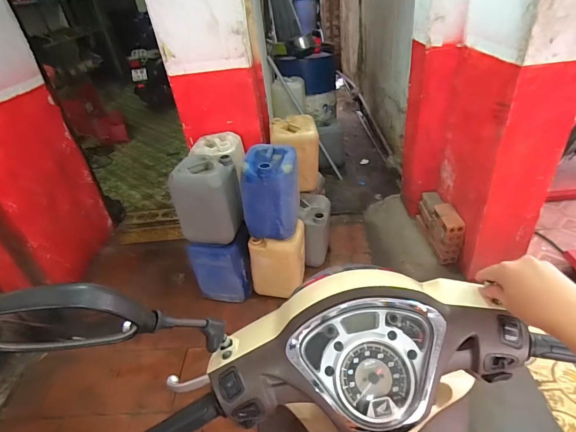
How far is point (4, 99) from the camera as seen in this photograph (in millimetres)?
1730

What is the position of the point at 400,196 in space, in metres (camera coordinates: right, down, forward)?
(0.742, -0.128, 2.285)

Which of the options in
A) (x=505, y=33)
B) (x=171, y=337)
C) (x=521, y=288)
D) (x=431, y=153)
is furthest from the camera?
(x=431, y=153)

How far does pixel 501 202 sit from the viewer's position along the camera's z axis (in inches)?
60.99

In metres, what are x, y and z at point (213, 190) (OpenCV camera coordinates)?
(-0.329, -0.113, 1.535)

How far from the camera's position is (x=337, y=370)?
0.442m

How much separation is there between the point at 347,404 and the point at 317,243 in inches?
59.40

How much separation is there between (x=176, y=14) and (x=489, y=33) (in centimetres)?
141.6

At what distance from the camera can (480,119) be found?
1.502 m

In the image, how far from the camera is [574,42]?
1214 millimetres

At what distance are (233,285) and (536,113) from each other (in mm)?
1541

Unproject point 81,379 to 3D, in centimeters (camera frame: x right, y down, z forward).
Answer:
(-91.7, 72.8, 153.8)

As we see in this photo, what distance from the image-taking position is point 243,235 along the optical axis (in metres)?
1.716

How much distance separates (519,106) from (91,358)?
81.32 inches

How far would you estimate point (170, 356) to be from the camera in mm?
1826

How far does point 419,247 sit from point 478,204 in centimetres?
46.2

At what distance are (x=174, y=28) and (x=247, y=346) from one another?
1.715 meters

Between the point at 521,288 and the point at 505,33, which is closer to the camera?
the point at 521,288

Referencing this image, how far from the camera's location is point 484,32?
58.85 inches

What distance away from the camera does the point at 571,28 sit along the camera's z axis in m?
1.192

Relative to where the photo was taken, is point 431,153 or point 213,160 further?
point 431,153

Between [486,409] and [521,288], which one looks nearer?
[521,288]

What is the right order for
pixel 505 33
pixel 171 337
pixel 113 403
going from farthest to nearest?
pixel 171 337 → pixel 113 403 → pixel 505 33
